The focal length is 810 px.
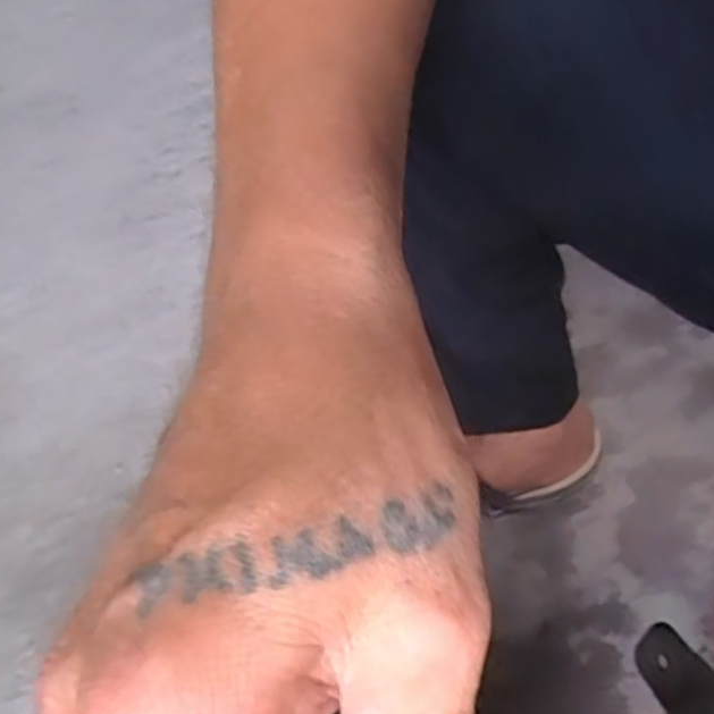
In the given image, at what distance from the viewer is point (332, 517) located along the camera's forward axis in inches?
5.36

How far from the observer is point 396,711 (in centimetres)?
13.9

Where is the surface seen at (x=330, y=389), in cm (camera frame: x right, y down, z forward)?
(-0.4, 0.6, 14.8)

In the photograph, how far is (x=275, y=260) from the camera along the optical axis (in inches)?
6.56

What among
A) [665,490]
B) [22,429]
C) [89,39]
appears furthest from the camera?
[89,39]

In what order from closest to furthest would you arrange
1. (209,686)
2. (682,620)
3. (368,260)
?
(209,686) < (368,260) < (682,620)

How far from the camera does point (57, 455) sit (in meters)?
0.746

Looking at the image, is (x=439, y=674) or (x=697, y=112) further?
(x=697, y=112)

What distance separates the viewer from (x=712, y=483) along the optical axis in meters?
0.667

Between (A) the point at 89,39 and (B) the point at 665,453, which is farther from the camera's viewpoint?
(A) the point at 89,39

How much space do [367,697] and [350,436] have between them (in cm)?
4.4

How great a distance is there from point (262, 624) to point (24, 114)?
1.068 m

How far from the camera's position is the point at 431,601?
13.8 centimetres

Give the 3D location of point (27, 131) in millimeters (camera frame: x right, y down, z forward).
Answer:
(-405, -281, 1036)

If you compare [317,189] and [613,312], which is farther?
[613,312]

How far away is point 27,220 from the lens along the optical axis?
0.938 m

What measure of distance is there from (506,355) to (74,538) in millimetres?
419

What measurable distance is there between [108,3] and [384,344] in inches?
48.93

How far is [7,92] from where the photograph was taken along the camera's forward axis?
3.580 feet

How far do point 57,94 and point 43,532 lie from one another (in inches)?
24.23

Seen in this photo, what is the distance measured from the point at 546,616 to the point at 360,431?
52.2 centimetres

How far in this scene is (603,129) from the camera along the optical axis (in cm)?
39.7

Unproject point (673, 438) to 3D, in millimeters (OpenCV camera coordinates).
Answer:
(280, 72, 699)
